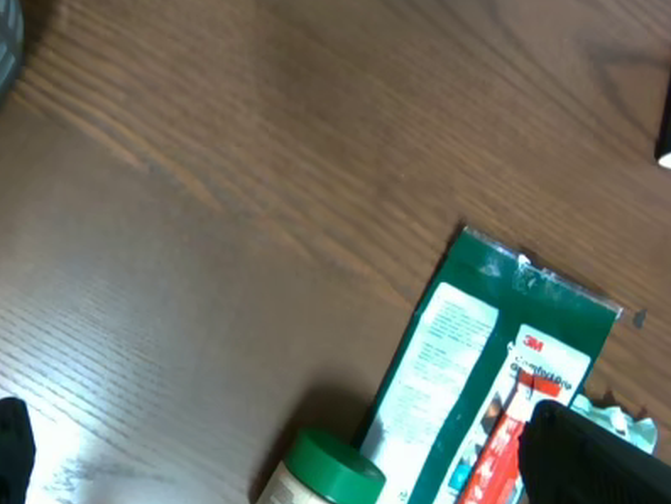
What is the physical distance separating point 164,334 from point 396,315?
0.558 ft

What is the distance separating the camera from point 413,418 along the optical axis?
0.412 meters

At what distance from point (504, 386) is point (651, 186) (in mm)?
208

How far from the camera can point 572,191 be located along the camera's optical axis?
0.455 m

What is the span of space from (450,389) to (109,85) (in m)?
0.327

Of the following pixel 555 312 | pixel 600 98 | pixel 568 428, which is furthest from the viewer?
pixel 600 98

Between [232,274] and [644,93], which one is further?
[644,93]

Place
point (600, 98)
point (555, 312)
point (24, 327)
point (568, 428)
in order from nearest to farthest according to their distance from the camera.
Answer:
point (568, 428), point (24, 327), point (555, 312), point (600, 98)

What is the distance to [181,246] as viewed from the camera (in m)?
0.378

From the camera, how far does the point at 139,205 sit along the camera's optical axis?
36.9 centimetres

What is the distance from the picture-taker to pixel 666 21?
1.552 feet

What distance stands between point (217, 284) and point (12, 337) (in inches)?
5.62

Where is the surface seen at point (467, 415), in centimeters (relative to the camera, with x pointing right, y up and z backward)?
(9.5, -12.0, -42.0)

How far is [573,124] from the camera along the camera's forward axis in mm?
454

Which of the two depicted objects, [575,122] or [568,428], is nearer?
[568,428]

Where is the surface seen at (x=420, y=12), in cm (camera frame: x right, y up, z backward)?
(6.3, 18.1, -41.8)

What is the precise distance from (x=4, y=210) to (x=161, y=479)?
0.216m

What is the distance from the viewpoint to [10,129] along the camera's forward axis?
346 millimetres

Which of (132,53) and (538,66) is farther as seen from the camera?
(538,66)

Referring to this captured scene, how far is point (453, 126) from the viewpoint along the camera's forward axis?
42.8 cm

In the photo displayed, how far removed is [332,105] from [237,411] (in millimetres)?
232

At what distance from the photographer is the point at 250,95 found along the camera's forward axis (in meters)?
0.387

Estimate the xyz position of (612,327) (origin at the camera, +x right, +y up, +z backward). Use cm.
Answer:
(22.0, -6.0, -46.8)
